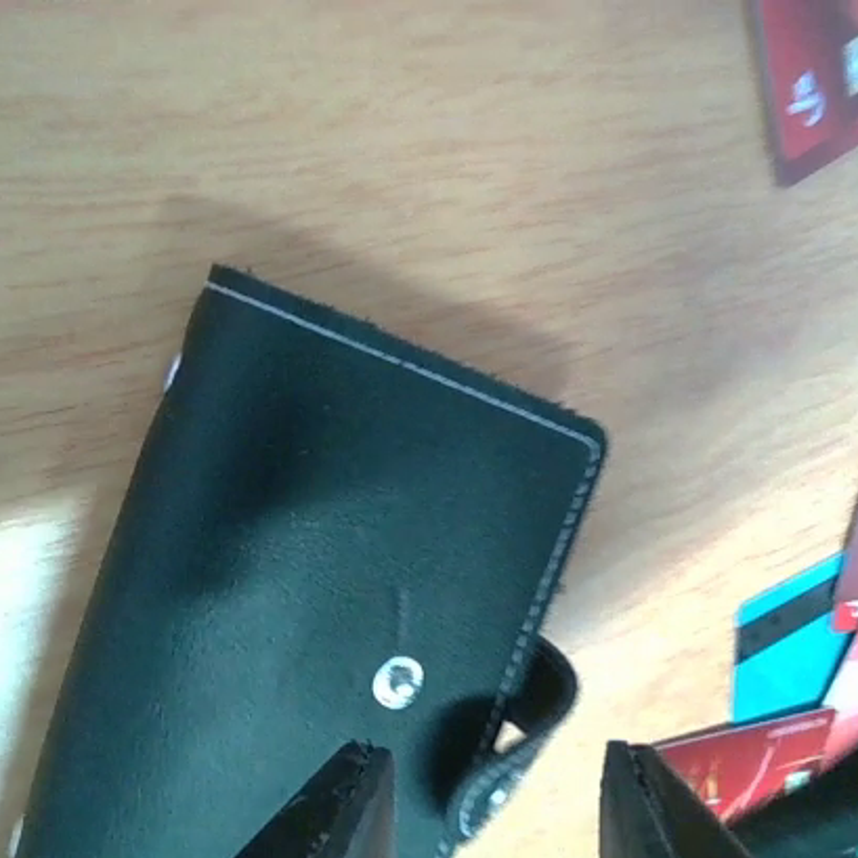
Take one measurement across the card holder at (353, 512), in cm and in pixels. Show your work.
True size ≈ 7.8 cm
Opposite edges: (86, 608), (528, 761)
Apparent size = sqrt((528 - 86)^2 + (761 - 608)^2) = 468 px
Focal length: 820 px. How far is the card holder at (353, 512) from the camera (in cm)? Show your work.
Depth = focal length * true size / apparent size = 820 * 7.8 / 468 = 13.7 cm
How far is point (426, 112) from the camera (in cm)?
12.9
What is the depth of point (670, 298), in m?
0.170
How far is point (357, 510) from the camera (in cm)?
12.5
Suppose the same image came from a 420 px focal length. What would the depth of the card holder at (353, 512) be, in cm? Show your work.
Depth = focal length * true size / apparent size = 420 * 7.8 / 468 = 7.0 cm
